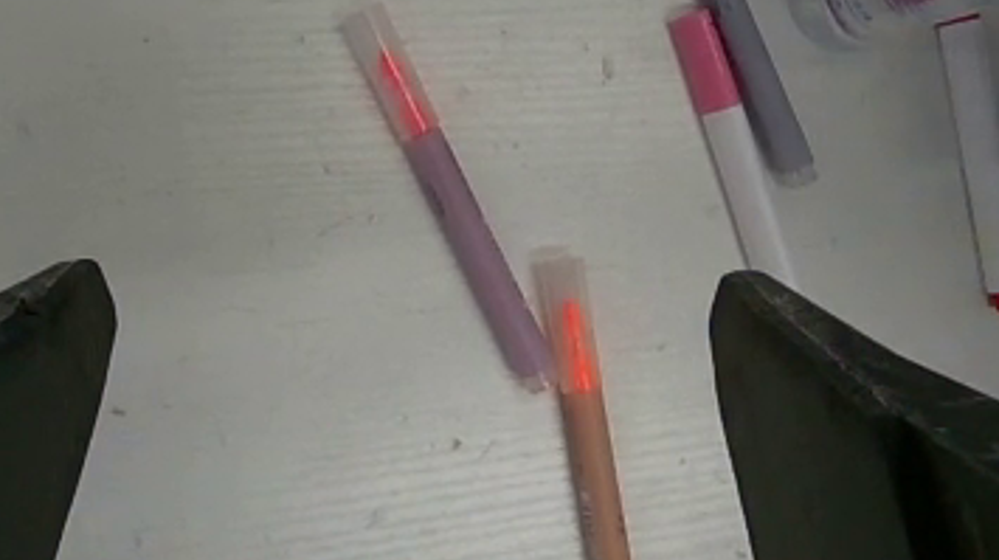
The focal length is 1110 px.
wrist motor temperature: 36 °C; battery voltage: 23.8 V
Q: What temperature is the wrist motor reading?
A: The wrist motor is reading 36 °C.
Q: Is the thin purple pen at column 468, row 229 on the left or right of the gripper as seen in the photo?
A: right
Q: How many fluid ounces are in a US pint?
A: 16 fluid ounces
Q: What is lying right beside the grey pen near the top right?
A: A white pen with a pink end
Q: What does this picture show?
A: Several pens or markers lie on a pale, faintly lined surface between two dark gripper fingers, with a few other items partly in view at the top right.
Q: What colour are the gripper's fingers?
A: The gripper's fingers are black.
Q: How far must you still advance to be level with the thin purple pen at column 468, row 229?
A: roughly 10.3 centimetres
